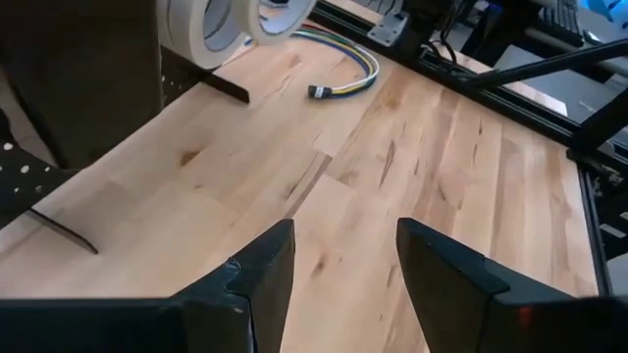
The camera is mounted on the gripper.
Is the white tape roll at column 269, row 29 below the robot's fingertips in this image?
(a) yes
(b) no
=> b
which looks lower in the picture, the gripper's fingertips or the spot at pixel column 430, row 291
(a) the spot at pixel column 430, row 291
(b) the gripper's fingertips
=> a
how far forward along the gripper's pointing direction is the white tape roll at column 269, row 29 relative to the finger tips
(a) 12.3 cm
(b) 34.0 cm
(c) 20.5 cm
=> c
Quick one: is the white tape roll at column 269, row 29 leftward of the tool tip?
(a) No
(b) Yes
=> b
